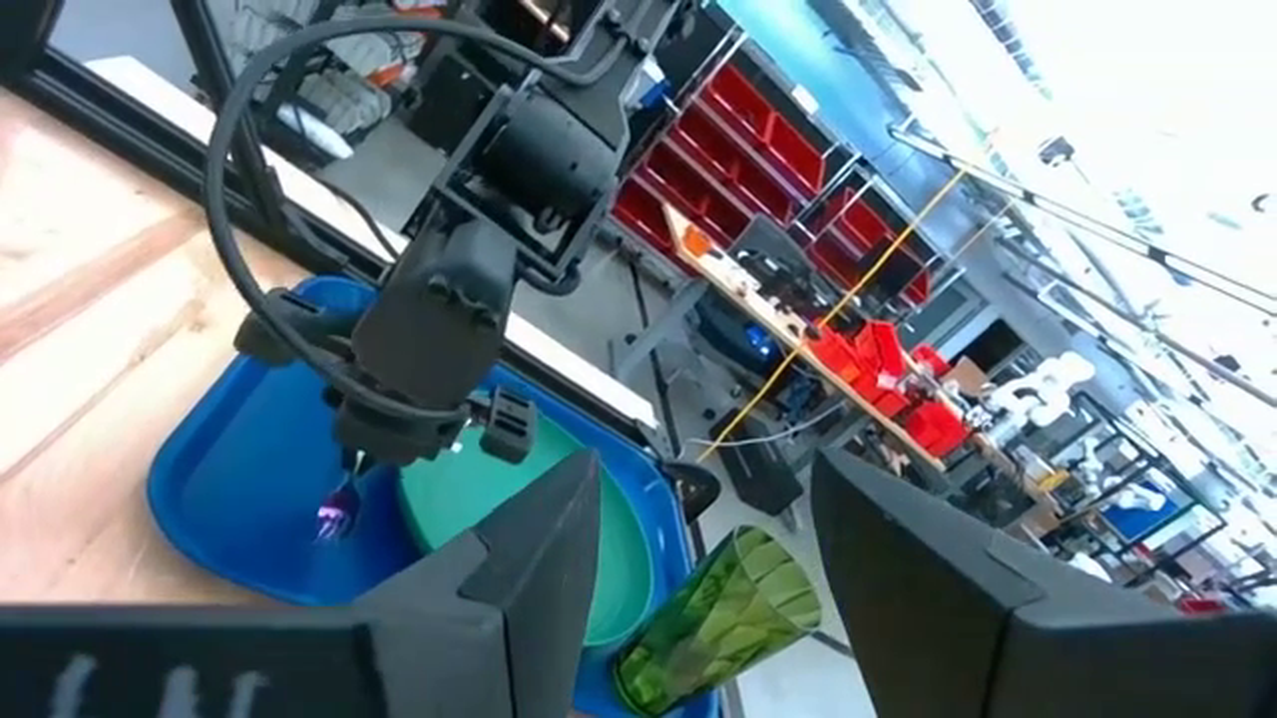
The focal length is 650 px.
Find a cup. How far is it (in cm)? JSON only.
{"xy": [743, 609], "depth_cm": 43.9}
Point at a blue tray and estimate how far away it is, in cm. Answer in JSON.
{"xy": [246, 471], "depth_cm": 40.3}
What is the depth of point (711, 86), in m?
3.73
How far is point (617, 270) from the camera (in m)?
4.20
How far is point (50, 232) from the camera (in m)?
0.43
